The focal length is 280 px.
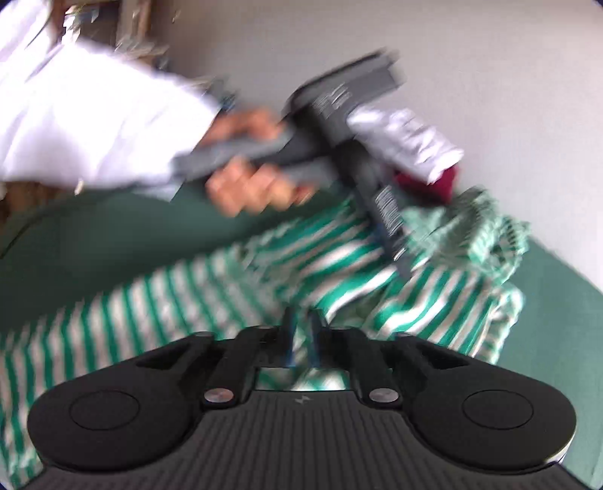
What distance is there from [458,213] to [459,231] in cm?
6.3

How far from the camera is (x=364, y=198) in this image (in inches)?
7.23

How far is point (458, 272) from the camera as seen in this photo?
0.252 metres

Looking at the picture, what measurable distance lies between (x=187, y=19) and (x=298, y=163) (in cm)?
151.0

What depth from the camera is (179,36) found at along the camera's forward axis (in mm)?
1112

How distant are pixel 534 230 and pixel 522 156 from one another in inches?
6.03

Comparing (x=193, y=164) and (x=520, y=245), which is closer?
(x=193, y=164)

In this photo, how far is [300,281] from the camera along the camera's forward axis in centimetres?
23.4

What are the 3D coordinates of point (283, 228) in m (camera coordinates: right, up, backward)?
(-0.020, 0.018, -0.307)

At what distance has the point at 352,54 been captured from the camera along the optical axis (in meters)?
0.585

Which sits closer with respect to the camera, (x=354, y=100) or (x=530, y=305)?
(x=354, y=100)

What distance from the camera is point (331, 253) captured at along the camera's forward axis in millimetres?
251

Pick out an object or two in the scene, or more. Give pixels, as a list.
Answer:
- white sleeve (94, 121)
- striped garment (188, 294)

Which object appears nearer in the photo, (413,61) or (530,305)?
(530,305)

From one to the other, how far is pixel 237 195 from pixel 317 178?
0.203ft

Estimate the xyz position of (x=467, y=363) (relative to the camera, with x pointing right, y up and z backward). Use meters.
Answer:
(0.046, -0.033, -0.062)

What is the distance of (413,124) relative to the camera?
0.450m

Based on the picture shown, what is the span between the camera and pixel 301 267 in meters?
0.247
